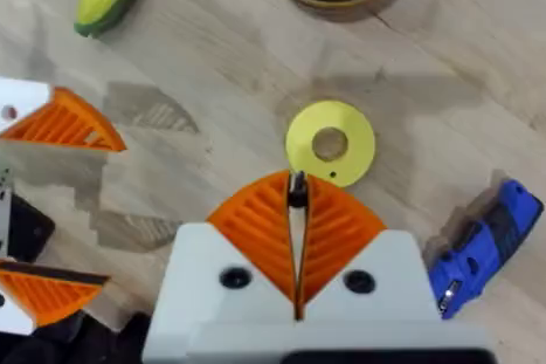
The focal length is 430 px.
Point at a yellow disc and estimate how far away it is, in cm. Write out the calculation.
Position in the image: (330, 122)
Opposite edges: (290, 127), (373, 155)
Size in pixels = √((373 − 290)² + (155 − 127)²) = 88 px
True size ≈ 8.6 cm
Depth = focal length × true size / size in pixels = 430 × 8.6 / 88 = 42.0 cm
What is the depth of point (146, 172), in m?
0.454
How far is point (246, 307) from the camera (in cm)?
12.6
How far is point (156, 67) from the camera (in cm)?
43.5
